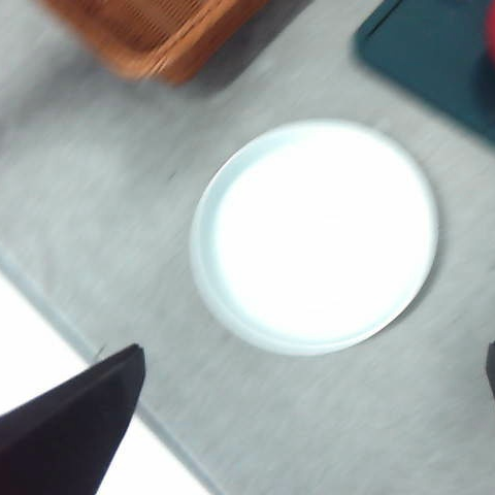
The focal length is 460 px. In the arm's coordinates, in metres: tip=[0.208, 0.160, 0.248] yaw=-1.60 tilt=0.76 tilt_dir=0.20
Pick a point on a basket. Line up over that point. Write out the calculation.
Basket: pixel (145, 38)
Where the gripper would land: (379, 400)
Offset right in the picture ≈ -0.209 m
Offset up in the picture ≈ 0.328 m
Picture right, in the arm's axes = (cos(yaw), sin(yaw)) = (cos(-1.60), sin(-1.60)) = (-0.029, -1.000)
Picture up, in the arm's axes = (-sin(yaw), cos(yaw)) = (1.000, -0.029)
Move = offset right × picture right + offset up × picture up = -0.209 × (-0.029, -1.000) + 0.328 × (1.000, -0.029) = (0.334, 0.199) m
Target = tip + move = (0.208, 0.160) + (0.334, 0.199) = (0.542, 0.359) m
Distance to move = √(0.334² + 0.199²) = 0.389 m
Already lined up (within 0.02 m)? 0.389 ≥ 0.02, so no
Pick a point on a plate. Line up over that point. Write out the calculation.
Plate: pixel (315, 231)
Where the gripper would land: (379, 400)
Offset right in the picture ≈ -0.045 m
Offset up in the picture ≈ 0.126 m
Picture right, in the arm's axes = (cos(yaw), sin(yaw)) = (cos(-1.60), sin(-1.60)) = (-0.029, -1.000)
Picture up, in the arm's axes = (-sin(yaw), cos(yaw)) = (1.000, -0.029)
Move = offset right × picture right + offset up × picture up = -0.045 × (-0.029, -1.000) + 0.126 × (1.000, -0.029) = (0.127, 0.041) m
Target = tip + move = (0.208, 0.160) + (0.127, 0.041) = (0.335, 0.201) m
Distance to move = √(0.127² + 0.041²) = 0.133 m
Already lined up (within 0.02 m)? 0.133 ≥ 0.02, so no
